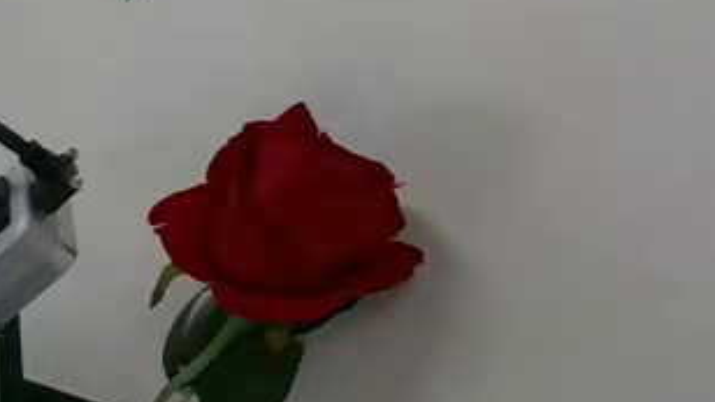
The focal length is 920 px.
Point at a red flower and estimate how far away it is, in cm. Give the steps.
Position in the image: (284, 219)
Endpoints: (217, 298), (374, 160)
Span in the image = √((374 - 217)² + (298 - 160)²) = 209 px
True span ≈ 7.5 cm
Depth = focal length · true span / span in the image = 920 · 7.5 / 209 = 33.0 cm
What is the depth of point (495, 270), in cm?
33.2
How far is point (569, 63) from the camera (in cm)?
34.9
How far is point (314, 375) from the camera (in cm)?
36.0
